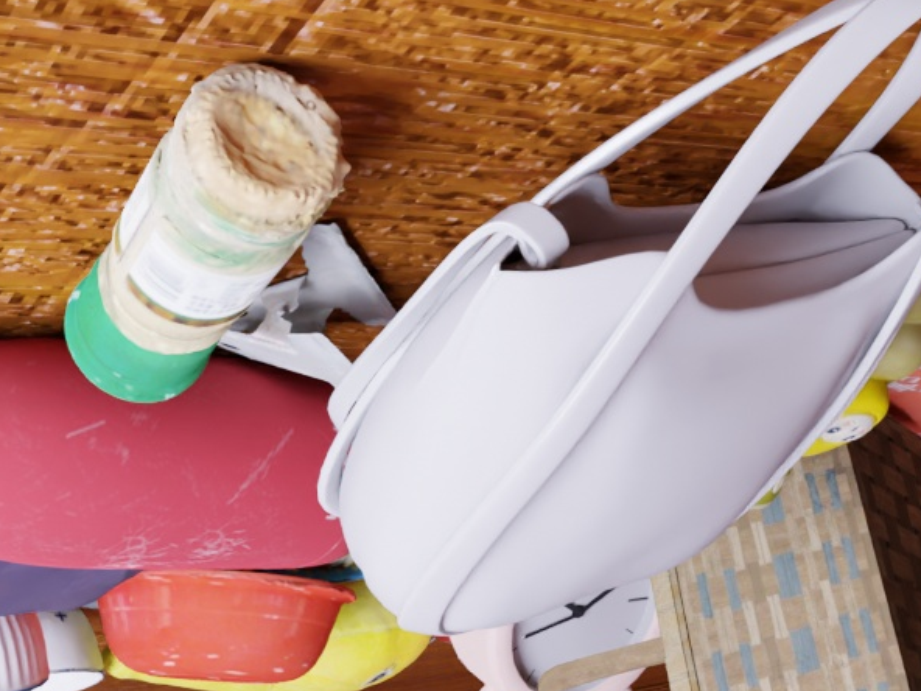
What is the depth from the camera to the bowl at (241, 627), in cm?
67.3
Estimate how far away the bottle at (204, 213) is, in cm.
35.5
